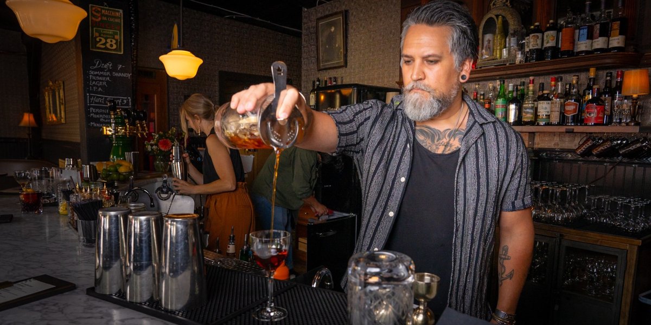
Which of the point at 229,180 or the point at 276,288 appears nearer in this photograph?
the point at 276,288

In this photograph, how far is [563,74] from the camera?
3090 millimetres

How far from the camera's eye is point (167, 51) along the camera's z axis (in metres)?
6.71

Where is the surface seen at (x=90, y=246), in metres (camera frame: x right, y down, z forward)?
(-0.95, 0.34, 1.64)

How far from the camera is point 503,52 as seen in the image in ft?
10.4

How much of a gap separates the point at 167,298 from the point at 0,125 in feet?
32.6

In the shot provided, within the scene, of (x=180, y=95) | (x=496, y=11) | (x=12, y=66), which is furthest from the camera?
(x=12, y=66)

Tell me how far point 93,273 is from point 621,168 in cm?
319

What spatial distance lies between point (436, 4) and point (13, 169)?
17.3 ft

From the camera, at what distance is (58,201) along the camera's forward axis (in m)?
2.53

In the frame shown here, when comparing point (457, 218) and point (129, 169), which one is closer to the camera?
point (457, 218)

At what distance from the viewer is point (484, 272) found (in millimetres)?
1403

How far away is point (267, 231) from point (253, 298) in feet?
0.57

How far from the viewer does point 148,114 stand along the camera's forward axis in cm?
681

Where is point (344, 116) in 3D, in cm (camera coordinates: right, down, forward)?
(7, -16, 142)

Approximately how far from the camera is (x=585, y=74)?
2977 millimetres

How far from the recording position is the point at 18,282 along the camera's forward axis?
117cm

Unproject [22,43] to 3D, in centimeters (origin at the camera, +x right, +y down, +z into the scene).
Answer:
(-627, -246, 839)

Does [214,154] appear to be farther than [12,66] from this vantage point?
No

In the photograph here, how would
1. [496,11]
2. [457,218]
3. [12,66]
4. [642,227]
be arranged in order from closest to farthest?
[457,218] < [642,227] < [496,11] < [12,66]

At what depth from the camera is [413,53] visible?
1314 millimetres

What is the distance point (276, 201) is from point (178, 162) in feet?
3.08

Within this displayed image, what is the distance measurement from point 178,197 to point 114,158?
116 cm
